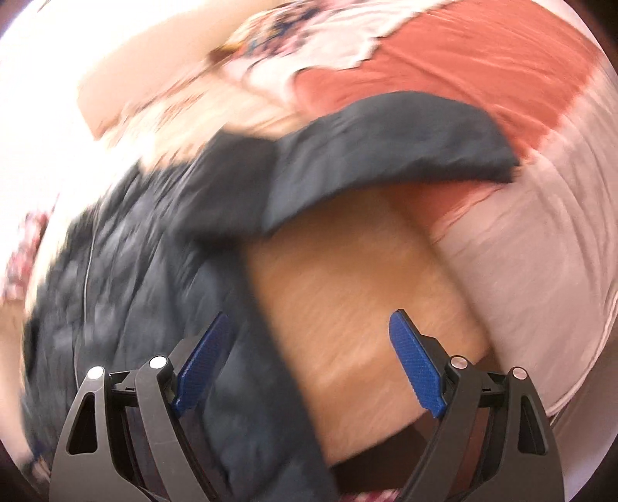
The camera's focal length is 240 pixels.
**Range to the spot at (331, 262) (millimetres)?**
202

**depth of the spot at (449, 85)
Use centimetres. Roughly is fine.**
25

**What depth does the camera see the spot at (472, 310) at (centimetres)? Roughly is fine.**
15

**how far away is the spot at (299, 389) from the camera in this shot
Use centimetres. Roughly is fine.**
14

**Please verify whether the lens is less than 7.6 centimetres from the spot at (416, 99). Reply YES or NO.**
NO

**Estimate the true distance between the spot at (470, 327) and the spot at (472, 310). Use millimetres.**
13

